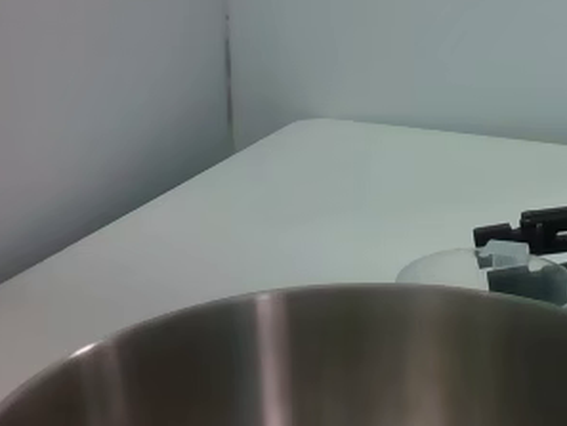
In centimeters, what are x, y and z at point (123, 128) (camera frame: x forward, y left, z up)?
(79.0, 10.6, 5.6)

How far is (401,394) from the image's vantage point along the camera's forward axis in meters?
0.401

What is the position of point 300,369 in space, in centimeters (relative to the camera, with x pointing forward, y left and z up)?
(40.3, -0.6, -5.4)

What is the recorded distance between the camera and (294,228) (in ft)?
2.351

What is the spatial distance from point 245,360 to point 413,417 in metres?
0.061

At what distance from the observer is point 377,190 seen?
0.783 metres

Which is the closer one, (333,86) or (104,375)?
(104,375)

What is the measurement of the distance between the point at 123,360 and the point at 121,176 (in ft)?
1.406

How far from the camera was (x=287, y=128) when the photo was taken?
92.8 centimetres

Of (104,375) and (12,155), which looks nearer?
(104,375)

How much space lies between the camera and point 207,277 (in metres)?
0.650

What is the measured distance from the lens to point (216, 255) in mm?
680

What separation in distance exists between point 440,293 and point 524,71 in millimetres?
509

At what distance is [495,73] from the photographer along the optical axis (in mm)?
882

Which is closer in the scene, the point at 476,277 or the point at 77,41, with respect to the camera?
the point at 476,277

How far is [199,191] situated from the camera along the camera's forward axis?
78.6cm

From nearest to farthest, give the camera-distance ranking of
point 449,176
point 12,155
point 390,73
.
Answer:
point 12,155
point 449,176
point 390,73

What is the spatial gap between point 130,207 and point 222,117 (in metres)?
0.165

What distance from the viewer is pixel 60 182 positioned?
72.3 cm

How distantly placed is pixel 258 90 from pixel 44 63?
0.949 ft

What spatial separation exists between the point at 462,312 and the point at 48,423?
0.139 metres

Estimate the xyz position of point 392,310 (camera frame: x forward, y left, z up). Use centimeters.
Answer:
(40.4, -3.8, -3.4)

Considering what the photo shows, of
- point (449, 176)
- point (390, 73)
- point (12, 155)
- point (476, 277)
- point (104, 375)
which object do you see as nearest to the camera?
point (104, 375)
